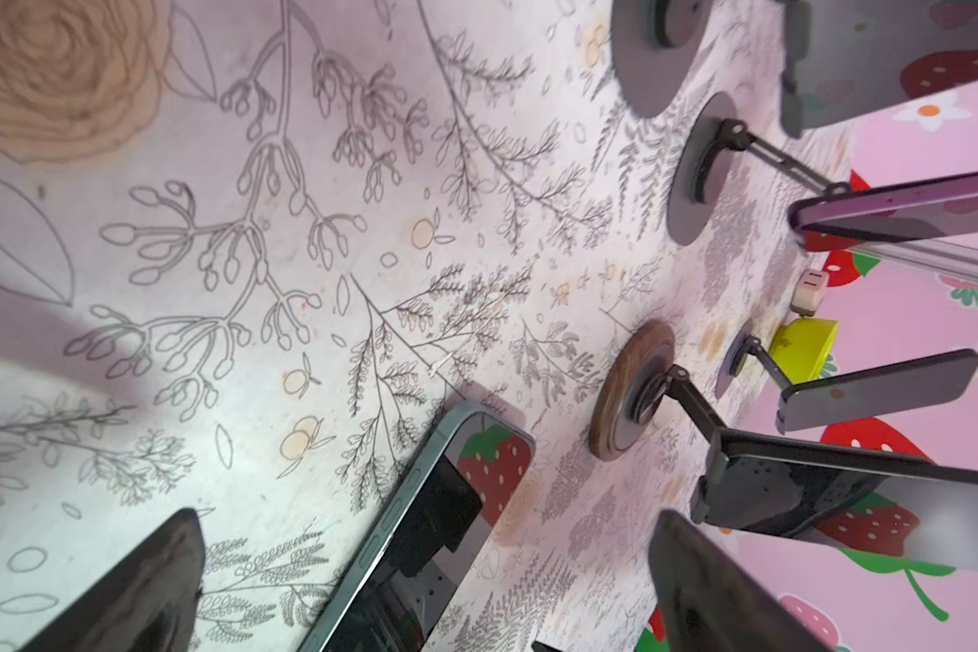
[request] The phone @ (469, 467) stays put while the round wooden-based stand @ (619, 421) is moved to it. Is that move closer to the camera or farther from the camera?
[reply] closer
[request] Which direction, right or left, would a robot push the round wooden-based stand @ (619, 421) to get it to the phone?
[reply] left
